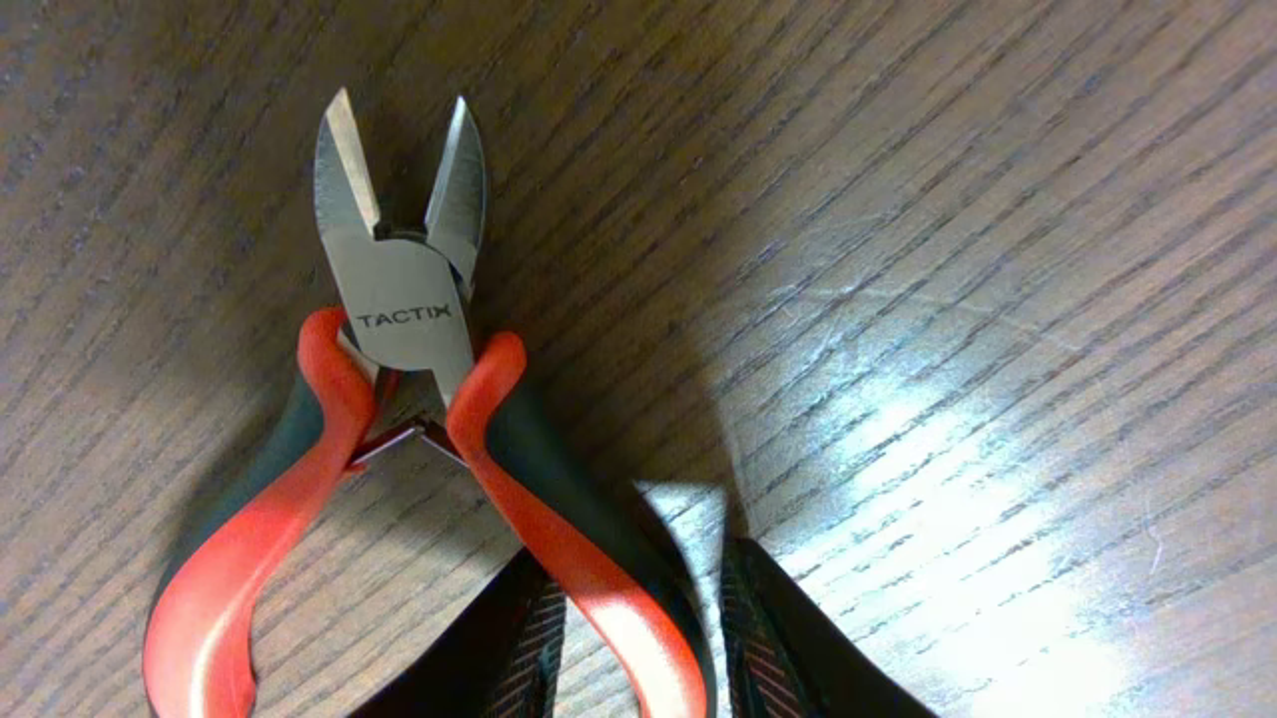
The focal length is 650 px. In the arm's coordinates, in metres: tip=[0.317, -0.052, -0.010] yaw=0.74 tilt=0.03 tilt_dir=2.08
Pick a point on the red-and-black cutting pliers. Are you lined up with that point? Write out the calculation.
Red-and-black cutting pliers: at (402, 268)
Spot straight below the gripper: (631, 593)
Gap right in the image ≈ -0.025 m
Gap up in the image ≈ 0.050 m
Image right, in the arm's axes = (cos(yaw), sin(yaw)) = (cos(0.74), sin(0.74)) = (0.738, 0.674)
Image up, in the arm's axes = (-sin(yaw), cos(yaw)) = (-0.674, 0.738)
Move = gap right * image right + gap up * image up = -0.025 * (0.738, 0.674) + 0.050 * (-0.674, 0.738) = (-0.052, 0.020) m
Target = tip + move = (0.317, -0.052) + (-0.052, 0.020) = (0.265, -0.032) m
Length of the move = sqrt((-0.052)^2 + 0.020^2) = 0.056 m
Lined up (within 0.02 m)? 0.056 >= 0.02, so no
